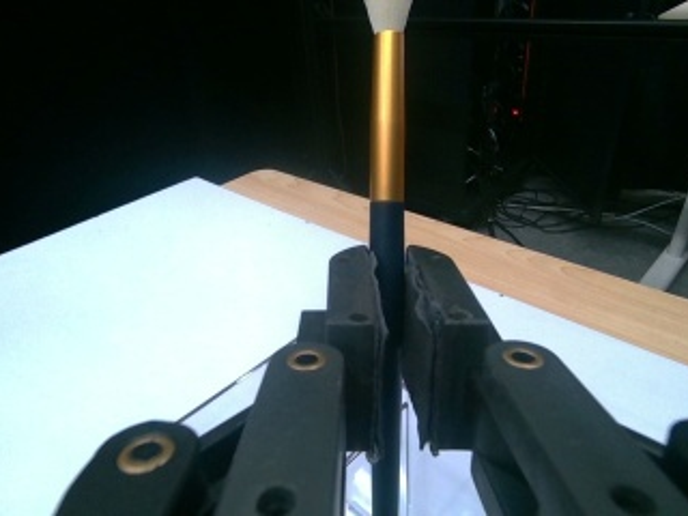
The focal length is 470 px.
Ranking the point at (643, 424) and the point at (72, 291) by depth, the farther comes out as the point at (72, 291).
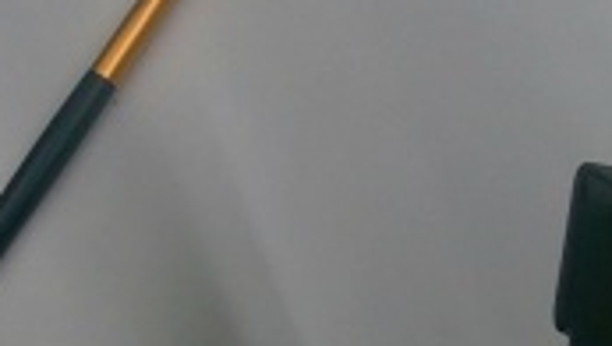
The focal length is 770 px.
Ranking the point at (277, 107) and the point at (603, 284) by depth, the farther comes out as the point at (277, 107).
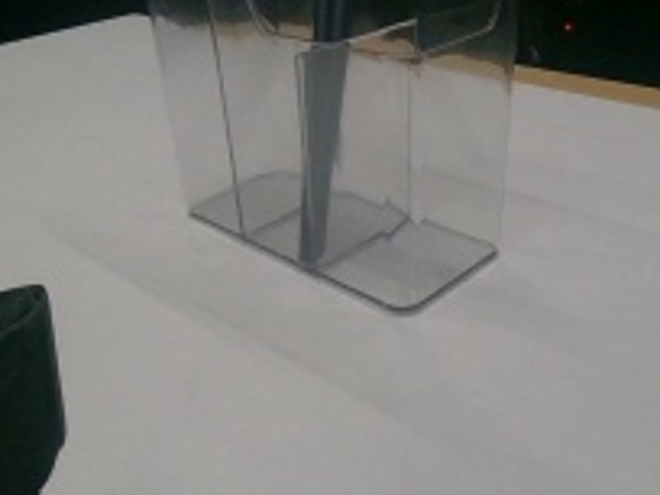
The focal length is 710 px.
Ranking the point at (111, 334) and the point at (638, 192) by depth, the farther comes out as the point at (638, 192).
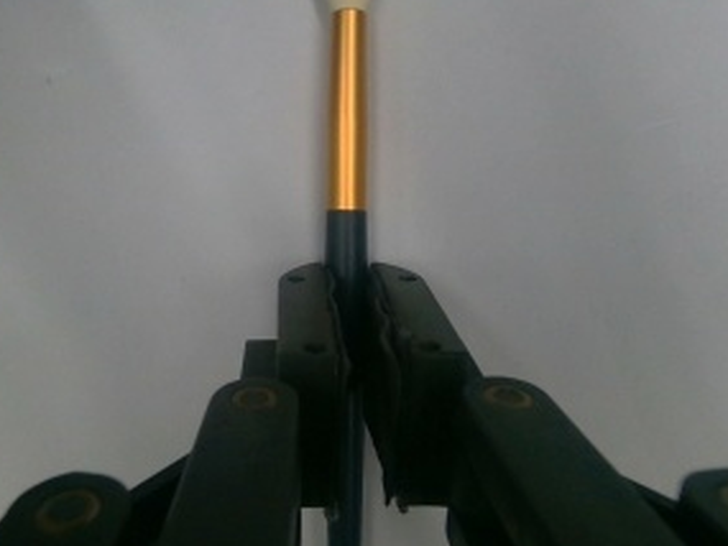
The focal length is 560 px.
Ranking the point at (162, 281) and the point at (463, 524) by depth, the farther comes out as the point at (162, 281).
